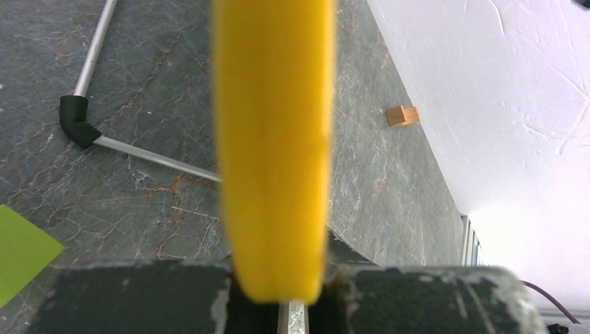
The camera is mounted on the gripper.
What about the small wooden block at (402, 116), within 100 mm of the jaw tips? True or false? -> false
